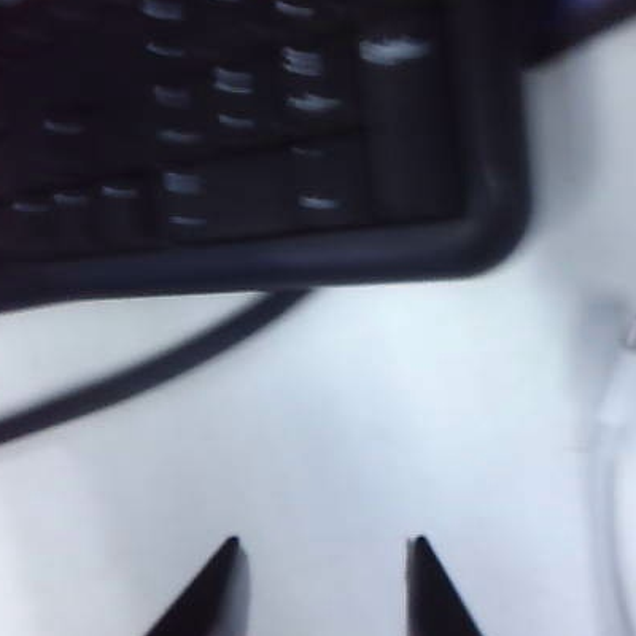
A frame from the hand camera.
the black keyboard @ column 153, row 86 horizontal side vs hand:
left
the black keyboard forward offset from the fingertips along the gripper's pointing direction:
10.3 cm
up-down alignment to the black keyboard, tool frame:
2.8 cm up
